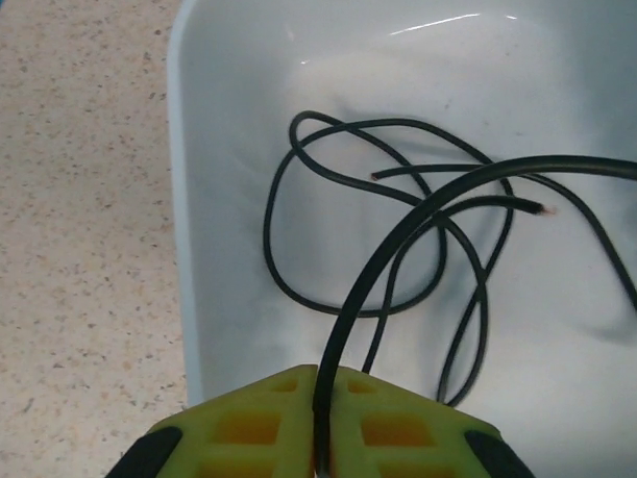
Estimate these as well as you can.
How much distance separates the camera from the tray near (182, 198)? Approximately 12.5 cm.
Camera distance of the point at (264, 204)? 17.5 cm from the camera.
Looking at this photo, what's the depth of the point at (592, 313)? It's roughly 15.1 cm from the lens.
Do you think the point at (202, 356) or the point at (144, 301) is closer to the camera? Closer: the point at (202, 356)
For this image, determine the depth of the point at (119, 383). I'd estimate 19.0 cm.
